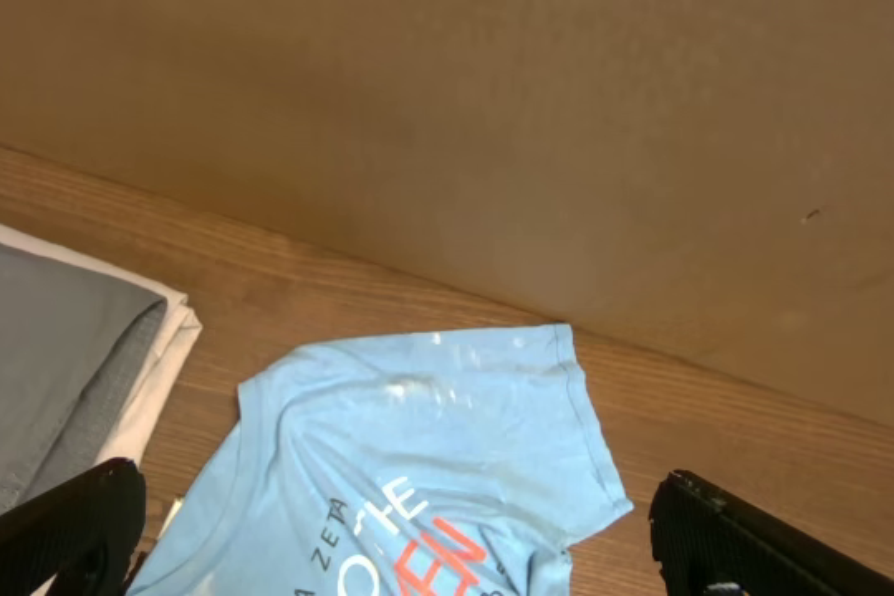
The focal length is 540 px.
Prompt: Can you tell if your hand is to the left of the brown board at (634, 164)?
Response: yep

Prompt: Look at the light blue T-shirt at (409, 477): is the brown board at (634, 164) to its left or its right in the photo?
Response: right

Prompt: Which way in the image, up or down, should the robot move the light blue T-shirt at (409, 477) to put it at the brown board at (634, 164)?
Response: up

